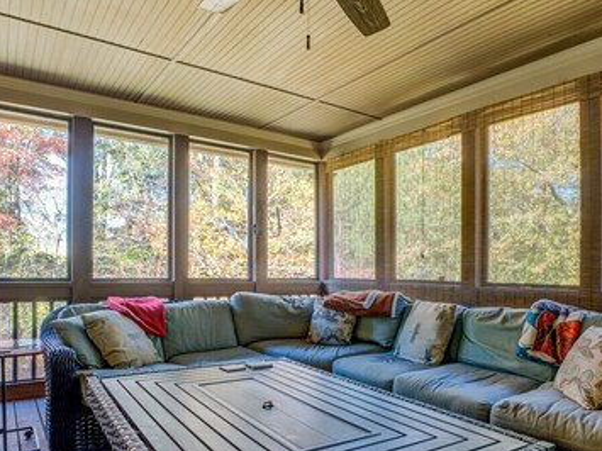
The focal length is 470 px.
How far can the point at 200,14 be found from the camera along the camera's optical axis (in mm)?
3146

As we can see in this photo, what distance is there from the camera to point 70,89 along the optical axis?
4469mm

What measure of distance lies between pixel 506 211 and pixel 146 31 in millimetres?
2936

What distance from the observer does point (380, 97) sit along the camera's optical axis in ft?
14.7

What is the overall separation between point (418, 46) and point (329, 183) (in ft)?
8.15

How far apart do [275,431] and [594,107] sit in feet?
10.0

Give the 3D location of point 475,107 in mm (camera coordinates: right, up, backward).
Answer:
(1504, 991, -3994)

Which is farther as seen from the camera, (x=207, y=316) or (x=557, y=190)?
(x=207, y=316)

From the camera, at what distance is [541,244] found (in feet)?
11.1

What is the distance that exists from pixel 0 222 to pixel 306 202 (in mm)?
3048

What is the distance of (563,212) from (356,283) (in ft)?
7.90

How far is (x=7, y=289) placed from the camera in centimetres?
413

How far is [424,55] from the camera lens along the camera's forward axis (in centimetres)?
359

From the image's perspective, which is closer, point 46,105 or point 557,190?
point 557,190

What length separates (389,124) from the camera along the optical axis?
195 inches

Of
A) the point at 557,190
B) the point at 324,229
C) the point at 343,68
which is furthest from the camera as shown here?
the point at 324,229

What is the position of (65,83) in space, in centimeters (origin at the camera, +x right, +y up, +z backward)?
(-201, 120, -438)

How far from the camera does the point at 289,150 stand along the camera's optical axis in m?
5.67

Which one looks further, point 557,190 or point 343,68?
point 343,68

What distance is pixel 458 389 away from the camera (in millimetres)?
2538

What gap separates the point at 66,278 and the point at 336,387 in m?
3.20

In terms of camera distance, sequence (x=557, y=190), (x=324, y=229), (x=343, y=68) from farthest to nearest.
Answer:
(x=324, y=229) > (x=343, y=68) > (x=557, y=190)

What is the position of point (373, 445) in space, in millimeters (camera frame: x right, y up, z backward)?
(223, -666, -1352)
